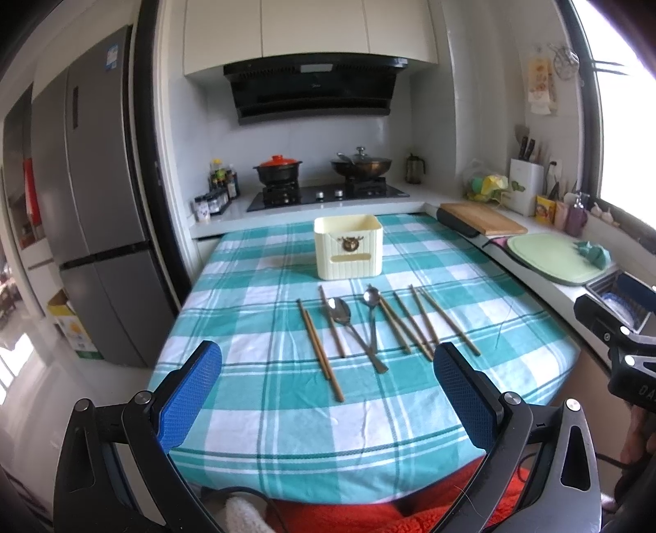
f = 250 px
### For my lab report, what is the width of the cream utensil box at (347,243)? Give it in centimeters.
roughly 15.8 cm

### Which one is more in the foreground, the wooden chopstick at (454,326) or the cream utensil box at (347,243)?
the wooden chopstick

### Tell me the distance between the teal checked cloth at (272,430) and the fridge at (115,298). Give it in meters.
roughly 1.243 m

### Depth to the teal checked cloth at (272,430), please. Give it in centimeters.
roughly 29.2 cm

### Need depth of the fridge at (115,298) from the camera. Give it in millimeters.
roughly 982 mm

